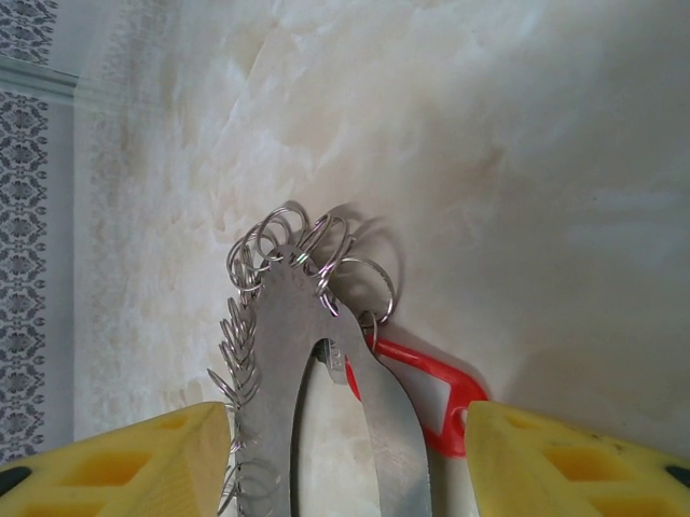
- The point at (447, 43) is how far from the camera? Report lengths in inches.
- 4.3 inches
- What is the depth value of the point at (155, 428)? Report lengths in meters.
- 0.078 meters
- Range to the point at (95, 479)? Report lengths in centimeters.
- 7.0 centimeters
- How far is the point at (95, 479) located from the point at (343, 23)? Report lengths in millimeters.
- 146 millimeters
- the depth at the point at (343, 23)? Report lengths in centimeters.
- 14.5 centimeters
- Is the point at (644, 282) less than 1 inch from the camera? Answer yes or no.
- no
